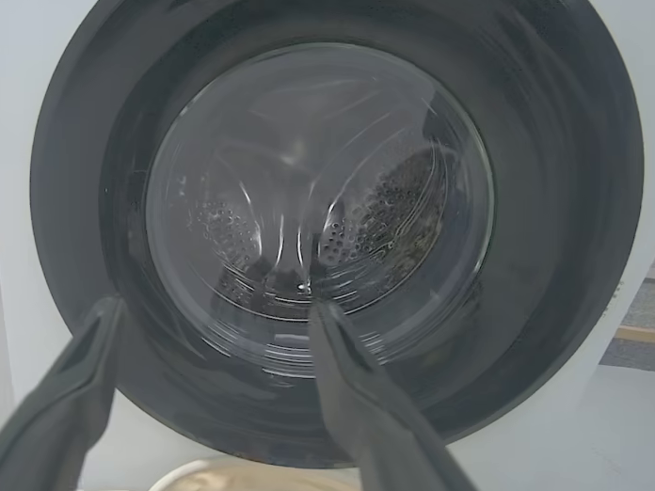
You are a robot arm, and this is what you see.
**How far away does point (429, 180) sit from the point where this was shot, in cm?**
42.5 cm

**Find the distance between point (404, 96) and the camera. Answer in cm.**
38.7 cm

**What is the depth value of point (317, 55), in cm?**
36.4 cm

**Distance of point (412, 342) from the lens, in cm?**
47.6 cm

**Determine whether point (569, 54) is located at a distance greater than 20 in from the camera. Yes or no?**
no

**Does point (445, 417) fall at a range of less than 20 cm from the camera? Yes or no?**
no

